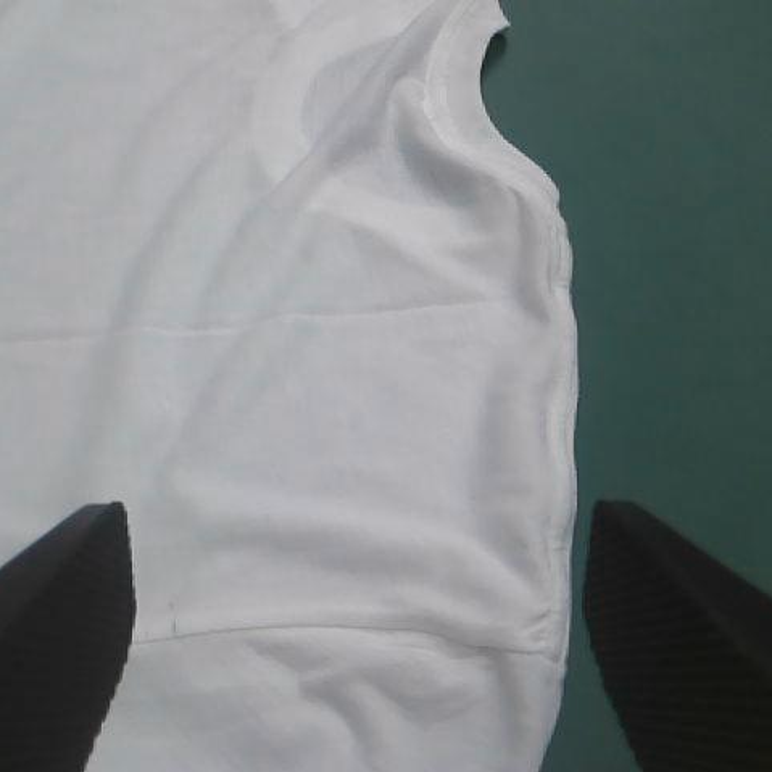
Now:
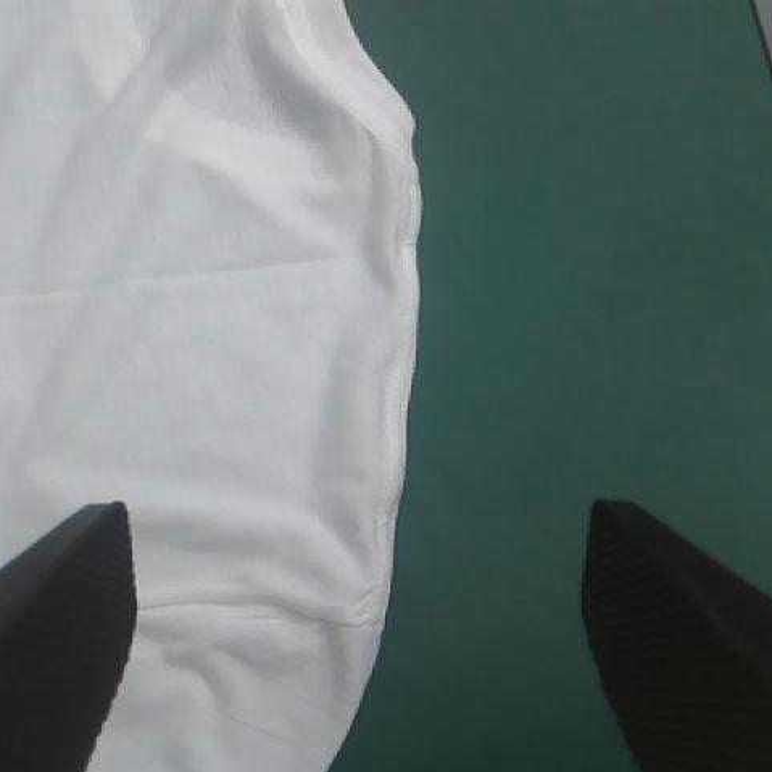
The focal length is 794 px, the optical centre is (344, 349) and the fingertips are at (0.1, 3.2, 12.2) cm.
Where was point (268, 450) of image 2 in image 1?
[420, 470]
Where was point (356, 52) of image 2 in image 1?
[499, 142]
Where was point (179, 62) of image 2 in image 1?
[339, 155]
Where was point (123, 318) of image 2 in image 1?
[276, 349]
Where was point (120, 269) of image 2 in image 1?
[276, 309]
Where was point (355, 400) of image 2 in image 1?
[514, 419]
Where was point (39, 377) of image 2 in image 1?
[193, 398]
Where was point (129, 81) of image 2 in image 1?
[295, 171]
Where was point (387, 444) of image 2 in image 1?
[553, 462]
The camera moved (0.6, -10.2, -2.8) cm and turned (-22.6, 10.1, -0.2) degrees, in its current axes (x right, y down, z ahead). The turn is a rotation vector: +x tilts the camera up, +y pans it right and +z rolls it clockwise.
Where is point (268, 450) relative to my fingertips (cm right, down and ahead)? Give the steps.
Match in image 1: (420, 470)
Lens distortion: small
Without the rotation = (420, 470) rotated by (22.6, -10.1, 0.2) degrees = (278, 151)
Parallax in y = 151 - 450 = -299 px
Pixels from centre = 151 - 349 = -198 px
Depth = (focal length * move down - pixels from centre * move ahead) / parallax = (794 * (-10.2) - (-198) * (-2.8)) / (-299) = (-8098.8 - 554.4) / (-299) = -8653.2 / (-299) = 28.9 cm
Right of the camera = (x - centre x) * depth / focal length = (268 - 344) * 28.9 / 794 = -2.8 cm
Down from the camera = (y - centre y) * depth / focal length = (450 - 349) * 28.9 / 794 = 3.7 cm
Offset = (right, down, depth) - fingertips = (-2.8, 3.7, 28.9) - (0.1, 3.2, 12.2) = (-2.9, 0.5, 16.7) cm
Would the fingertips close on that exact spot? no
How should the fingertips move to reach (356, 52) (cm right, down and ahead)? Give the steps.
Match in image 1: (499, 142)
Lens distortion: small
Without the rotation = (499, 142) rotated by (22.6, -10.1, 0.2) degrees = (374, -244)
Parallax in y = -244 - 52 = -296 px
Pixels from centre = -244 - 349 = -593 px
Depth = (focal length * move down - pixels from centre * move ahead) / parallax = (794 * (-10.2) - (-593) * (-2.8)) / (-296) = (-8098.8 - 1660.4) / (-296) = -9759.2 / (-296) = 33.0 cm
Right of the camera = (x - centre x) * depth / focal length = (356 - 344) * 33.0 / 794 = 0.5 cm
Down from the camera = (y - centre y) * depth / focal length = (52 - 349) * 33.0 / 794 = -12.3 cm
Offset = (right, down, depth) - fingertips = (0.5, -12.3, 33.0) - (0.1, 3.2, 12.2) = (0.4, -15.5, 20.8) cm
Would the fingertips close on that exact spot? no
